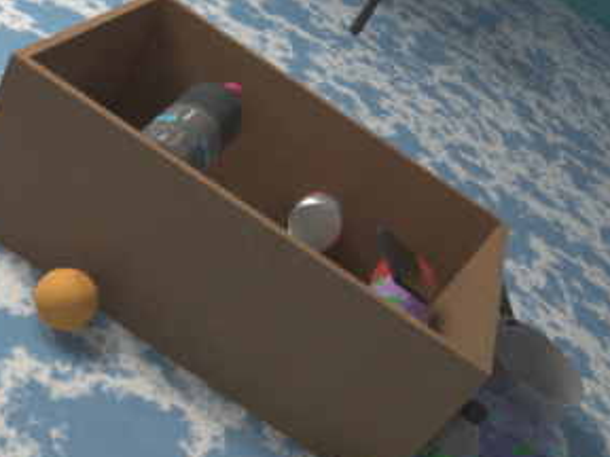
Could you estimate how far the bottle seen at (441, 453) is from the camera, in cm? roughly 102.7cm
which of the can seen at (316, 221) and the phone seen at (403, 265) does the camera see from farther away the can
Which one is closer to the lens, the surface at (346, 134) or the surface at (96, 271), in this image? the surface at (96, 271)
Kindly provide the distance between the phone seen at (403, 265) and the bottle seen at (441, 453). Give it in cm. roughly 22.1cm
Is the distance from the camera to the surface at (365, 108) smaller than the distance from the camera to the surface at (134, 335)? no
what's the real distance the surface at (96, 271) to the can seen at (316, 221)
Give it in cm. roughly 33.6cm
Looking at this photo, what's the depth of the surface at (172, 339), in cm? roughly 101.9cm
If you measured straight from the surface at (77, 37) to the surface at (346, 134) with a ruler, what would you get, in cm? roughly 41.5cm
